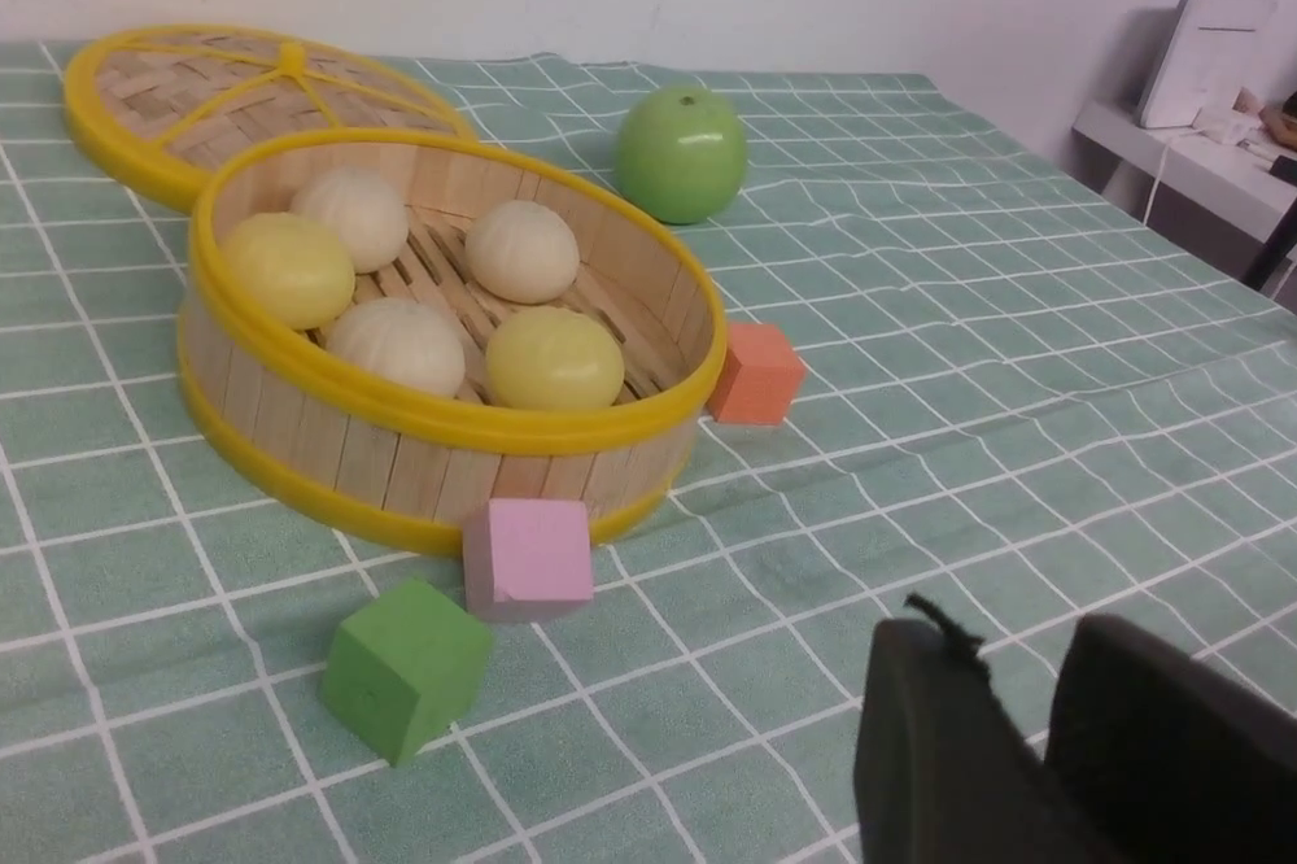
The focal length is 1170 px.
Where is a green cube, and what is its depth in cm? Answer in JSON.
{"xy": [410, 645], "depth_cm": 33.0}
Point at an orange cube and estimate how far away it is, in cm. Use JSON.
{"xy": [761, 375], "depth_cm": 53.3}
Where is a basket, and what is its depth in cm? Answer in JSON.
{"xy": [381, 457], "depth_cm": 38.5}
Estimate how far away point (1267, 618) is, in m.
0.54
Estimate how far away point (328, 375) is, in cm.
37.5
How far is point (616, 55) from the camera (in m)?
0.92
